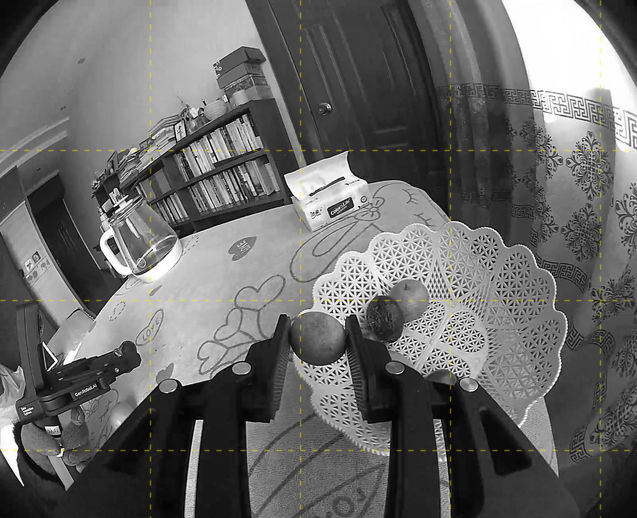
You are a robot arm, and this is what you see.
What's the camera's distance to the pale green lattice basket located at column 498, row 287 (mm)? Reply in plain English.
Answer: The camera is 182 mm from the pale green lattice basket located at column 498, row 287.
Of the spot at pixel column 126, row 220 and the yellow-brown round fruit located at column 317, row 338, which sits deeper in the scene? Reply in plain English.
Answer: It would be the spot at pixel column 126, row 220.
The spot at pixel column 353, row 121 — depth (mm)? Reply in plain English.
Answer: About 1119 mm.
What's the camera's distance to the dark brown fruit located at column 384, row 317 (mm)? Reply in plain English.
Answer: Its depth is about 195 mm.
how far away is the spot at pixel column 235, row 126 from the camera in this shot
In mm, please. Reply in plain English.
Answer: Approximately 1139 mm.
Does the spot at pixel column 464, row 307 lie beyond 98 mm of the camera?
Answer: yes
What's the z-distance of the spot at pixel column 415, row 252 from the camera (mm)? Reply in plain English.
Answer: 245 mm.
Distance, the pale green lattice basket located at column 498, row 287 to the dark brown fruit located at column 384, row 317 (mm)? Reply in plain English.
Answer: Best guess: 116 mm.
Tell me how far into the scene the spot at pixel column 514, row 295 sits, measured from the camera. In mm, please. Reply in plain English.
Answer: Its depth is about 164 mm.
